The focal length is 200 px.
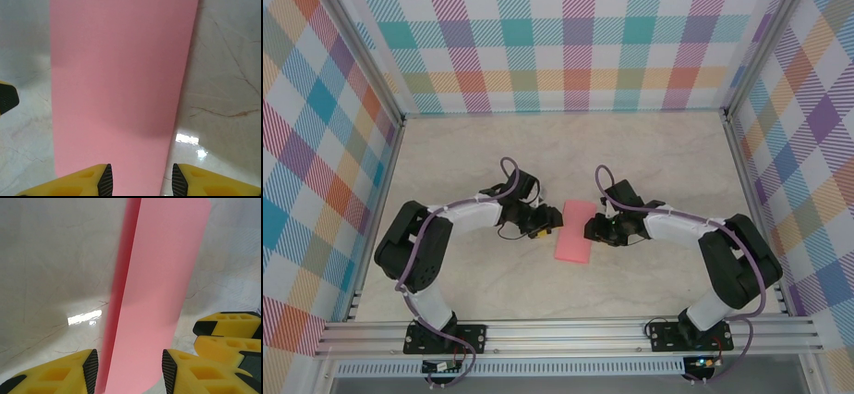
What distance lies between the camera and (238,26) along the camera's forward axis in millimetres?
79

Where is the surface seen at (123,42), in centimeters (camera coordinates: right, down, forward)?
(-0.4, -3.1, 11.3)

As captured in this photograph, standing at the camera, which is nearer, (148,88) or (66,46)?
(148,88)

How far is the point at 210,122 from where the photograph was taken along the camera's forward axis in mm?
96

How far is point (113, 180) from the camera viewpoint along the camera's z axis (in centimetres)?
15.1

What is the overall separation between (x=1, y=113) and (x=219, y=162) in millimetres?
153

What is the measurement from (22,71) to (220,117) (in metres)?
0.171

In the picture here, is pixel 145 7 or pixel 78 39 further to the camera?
pixel 78 39

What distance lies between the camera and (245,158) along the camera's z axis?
3.58 inches

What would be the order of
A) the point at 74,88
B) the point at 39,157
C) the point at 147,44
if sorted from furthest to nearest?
the point at 39,157, the point at 74,88, the point at 147,44

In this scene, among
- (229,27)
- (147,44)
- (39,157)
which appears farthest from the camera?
(39,157)

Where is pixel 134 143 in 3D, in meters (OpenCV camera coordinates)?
(0.003, 0.029, 0.129)

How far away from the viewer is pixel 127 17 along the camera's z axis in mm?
107

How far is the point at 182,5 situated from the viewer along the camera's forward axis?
0.089 metres

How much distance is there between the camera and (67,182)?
72 mm

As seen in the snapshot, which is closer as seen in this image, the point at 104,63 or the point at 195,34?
the point at 195,34

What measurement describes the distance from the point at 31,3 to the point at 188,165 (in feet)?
0.509

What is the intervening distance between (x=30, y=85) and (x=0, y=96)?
0.114 feet

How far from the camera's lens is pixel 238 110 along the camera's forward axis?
0.087 m

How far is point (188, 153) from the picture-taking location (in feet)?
0.355

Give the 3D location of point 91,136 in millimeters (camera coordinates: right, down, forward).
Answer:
(-29, 29, 153)

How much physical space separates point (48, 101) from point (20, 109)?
54mm

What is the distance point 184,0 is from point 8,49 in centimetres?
17.0
